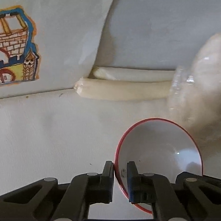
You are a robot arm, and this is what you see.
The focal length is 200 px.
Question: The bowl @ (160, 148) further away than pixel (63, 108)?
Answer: No

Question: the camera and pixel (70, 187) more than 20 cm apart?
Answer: No

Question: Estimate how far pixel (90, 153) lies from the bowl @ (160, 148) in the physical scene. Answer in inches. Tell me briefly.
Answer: The real-world distance between the bowl @ (160, 148) and pixel (90, 153) is approximately 3.1 in.

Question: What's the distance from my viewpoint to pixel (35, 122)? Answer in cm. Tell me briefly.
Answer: Along the camera's viewing axis, pixel (35, 122) is 21.1 cm out.

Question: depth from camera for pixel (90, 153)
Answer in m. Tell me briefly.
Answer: The distance from the camera to pixel (90, 153) is 0.211 m.

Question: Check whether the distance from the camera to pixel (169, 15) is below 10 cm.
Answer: No

